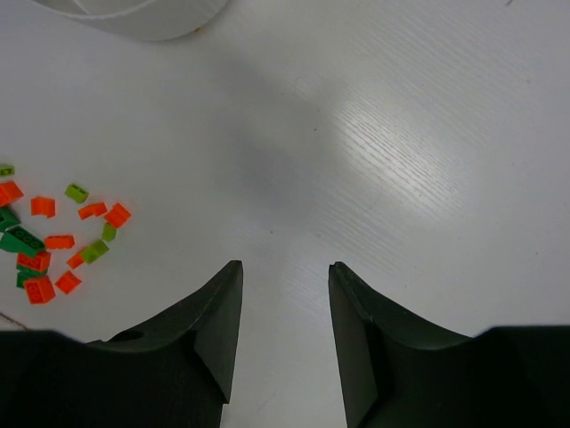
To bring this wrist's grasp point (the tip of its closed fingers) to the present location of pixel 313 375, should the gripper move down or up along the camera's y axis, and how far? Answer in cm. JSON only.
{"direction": "down", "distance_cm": 13.5}

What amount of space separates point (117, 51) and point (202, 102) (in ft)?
0.25

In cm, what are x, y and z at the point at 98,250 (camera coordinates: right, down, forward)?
(-17.4, 2.9, 31.3)

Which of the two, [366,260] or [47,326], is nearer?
[366,260]

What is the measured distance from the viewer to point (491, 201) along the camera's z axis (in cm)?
28.3

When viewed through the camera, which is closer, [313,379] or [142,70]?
[142,70]

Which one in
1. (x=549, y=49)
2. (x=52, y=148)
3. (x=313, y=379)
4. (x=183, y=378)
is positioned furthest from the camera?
(x=313, y=379)

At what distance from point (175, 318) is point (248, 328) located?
261 millimetres

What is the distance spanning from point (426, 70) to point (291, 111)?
0.342 feet

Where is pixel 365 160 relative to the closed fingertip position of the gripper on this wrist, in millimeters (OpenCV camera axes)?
(62, -67, 132)

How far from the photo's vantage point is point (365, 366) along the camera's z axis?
8.3 cm

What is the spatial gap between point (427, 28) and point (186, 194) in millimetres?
227

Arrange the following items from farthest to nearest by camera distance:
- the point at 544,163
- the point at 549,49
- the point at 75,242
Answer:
the point at 75,242 → the point at 544,163 → the point at 549,49

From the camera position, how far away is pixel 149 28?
0.692 ft

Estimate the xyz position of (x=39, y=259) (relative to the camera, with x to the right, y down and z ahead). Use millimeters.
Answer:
(-234, 39, 321)

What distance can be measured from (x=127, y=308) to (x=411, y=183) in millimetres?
286

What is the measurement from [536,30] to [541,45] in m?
0.01

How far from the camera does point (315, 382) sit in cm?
34.9

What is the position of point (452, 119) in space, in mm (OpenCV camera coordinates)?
(124, -76, 267)

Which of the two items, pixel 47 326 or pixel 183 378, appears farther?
pixel 47 326

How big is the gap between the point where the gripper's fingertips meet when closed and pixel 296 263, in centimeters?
16.4

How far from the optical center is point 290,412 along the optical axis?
1.189 ft

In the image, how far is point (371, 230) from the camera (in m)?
0.30

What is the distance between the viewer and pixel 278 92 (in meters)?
0.27

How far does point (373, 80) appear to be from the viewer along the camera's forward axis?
0.862 ft

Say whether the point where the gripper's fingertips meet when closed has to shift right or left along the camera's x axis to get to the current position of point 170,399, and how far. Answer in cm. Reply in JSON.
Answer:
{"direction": "left", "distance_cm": 1.8}

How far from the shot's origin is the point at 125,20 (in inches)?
7.38
